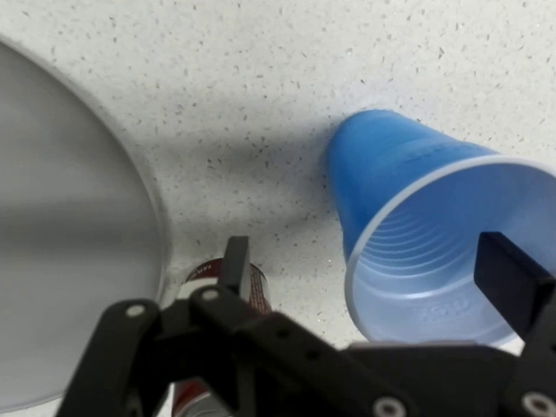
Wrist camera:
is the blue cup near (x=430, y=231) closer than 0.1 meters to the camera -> no
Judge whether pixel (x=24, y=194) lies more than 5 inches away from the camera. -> yes
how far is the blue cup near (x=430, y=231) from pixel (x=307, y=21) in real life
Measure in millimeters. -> 127
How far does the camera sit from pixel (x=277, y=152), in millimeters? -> 250
